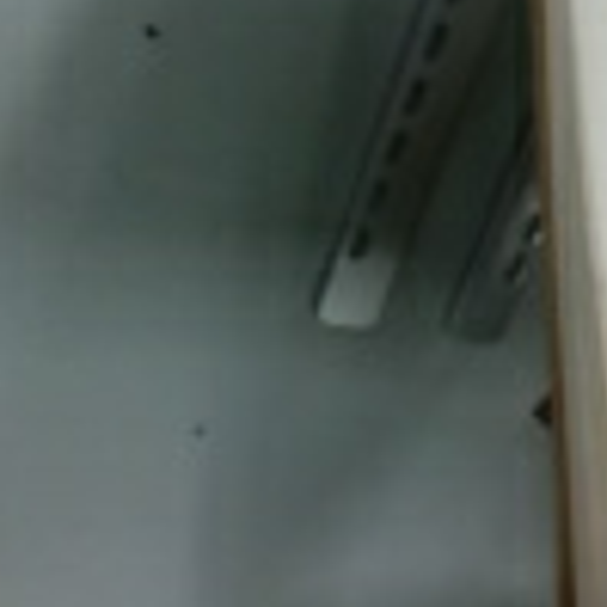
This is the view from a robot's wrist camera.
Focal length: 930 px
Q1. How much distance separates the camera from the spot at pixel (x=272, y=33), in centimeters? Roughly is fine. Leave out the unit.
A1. 25

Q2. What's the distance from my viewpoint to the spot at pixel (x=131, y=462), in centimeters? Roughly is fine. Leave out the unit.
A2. 29

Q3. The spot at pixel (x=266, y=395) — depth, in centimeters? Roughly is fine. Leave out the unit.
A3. 30

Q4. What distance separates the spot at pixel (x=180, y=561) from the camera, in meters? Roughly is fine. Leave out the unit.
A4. 0.32

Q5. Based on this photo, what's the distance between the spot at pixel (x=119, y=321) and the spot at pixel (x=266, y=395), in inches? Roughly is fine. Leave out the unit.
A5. 2

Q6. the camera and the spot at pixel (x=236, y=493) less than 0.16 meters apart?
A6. no

